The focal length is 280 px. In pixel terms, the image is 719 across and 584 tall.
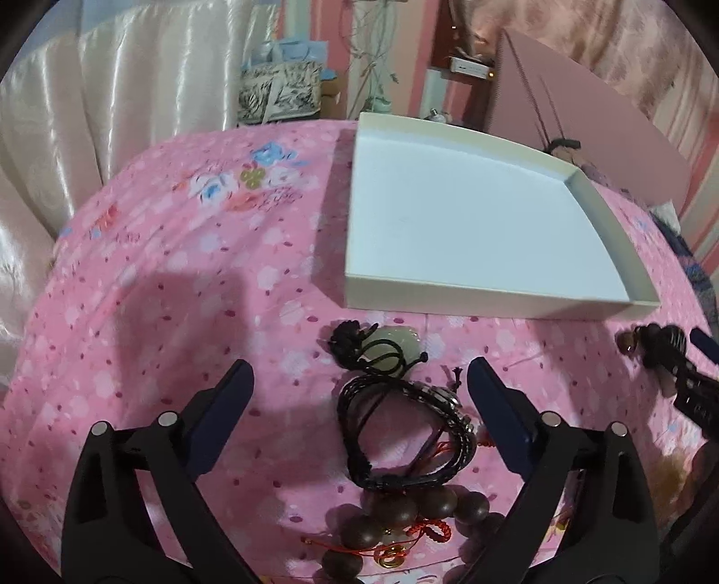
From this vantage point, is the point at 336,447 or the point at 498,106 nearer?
the point at 336,447

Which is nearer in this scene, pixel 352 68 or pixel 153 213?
pixel 153 213

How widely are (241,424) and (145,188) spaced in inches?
10.40

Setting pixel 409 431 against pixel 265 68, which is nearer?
pixel 409 431

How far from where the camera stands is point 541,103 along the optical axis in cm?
72.2

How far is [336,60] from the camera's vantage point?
2.491 ft

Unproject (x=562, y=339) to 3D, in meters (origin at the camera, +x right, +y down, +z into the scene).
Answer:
(0.153, 0.040, 0.165)

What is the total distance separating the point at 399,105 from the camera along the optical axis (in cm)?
91.3

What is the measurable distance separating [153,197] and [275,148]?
0.443 feet

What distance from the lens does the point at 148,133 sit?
1.019ft

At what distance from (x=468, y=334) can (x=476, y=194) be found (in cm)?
15.9

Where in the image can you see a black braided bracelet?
(360, 449)

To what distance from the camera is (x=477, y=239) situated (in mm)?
215

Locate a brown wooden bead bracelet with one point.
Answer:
(405, 508)

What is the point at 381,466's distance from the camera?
11.7 centimetres

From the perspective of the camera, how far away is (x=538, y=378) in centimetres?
14.8

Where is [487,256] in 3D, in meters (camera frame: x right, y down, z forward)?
(0.103, -0.024, 0.205)

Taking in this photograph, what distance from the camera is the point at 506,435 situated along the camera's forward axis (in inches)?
2.80

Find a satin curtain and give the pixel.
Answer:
(90, 135)

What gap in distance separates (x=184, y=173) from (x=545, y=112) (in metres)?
1.193

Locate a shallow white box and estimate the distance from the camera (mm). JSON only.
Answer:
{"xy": [490, 301], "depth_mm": 156}
